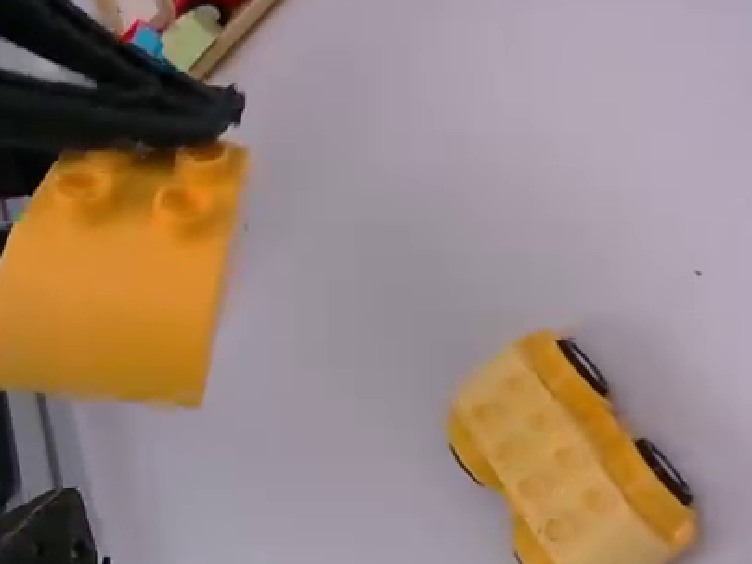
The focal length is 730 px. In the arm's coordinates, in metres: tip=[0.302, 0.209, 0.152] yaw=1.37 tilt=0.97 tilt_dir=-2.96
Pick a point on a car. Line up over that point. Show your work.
Car: pixel (602, 514)
Going straight down, the gripper lands at: (723, 560)
Gap right in the picture ≈ -0.029 m
Gap up in the picture ≈ 0.013 m
Picture right, in the arm's axes = (cos(yaw), sin(yaw)) = (cos(1.37), sin(1.37)) = (0.199, 0.980)
Picture up, in the arm's axes = (-sin(yaw), cos(yaw)) = (-0.980, 0.199)
Move = gap right · picture right + gap up · picture up = -0.029 · (0.199, 0.980) + 0.013 · (-0.980, 0.199) = (-0.019, -0.026) m
New position = tip + move = (0.302, 0.209) + (-0.019, -0.026) = (0.283, 0.183) m
Length of the move = √((-0.019)² + (-0.026)²) = 0.032 m
Lined up before the move (within 0.02 m)? 0.032 ≥ 0.02, so no
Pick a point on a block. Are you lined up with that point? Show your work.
Block: pixel (112, 273)
Going straight down, the gripper lands at: (723, 560)
Gap right in the picture ≈ -0.046 m
Gap up in the picture ≈ 0.037 m
Picture right, in the arm's axes = (cos(yaw), sin(yaw)) = (cos(1.37), sin(1.37)) = (0.199, 0.980)
Picture up, in the arm's axes = (-sin(yaw), cos(yaw)) = (-0.980, 0.199)
Move = gap right · picture right + gap up · picture up = -0.046 · (0.199, 0.980) + 0.037 · (-0.980, 0.199) = (-0.045, -0.038) m
New position = tip + move = (0.302, 0.209) + (-0.045, -0.038) = (0.257, 0.171) m
Length of the move = √((-0.045)² + (-0.038)²) = 0.059 m
Lined up (within 0.02 m)? 0.059 ≥ 0.02, so no
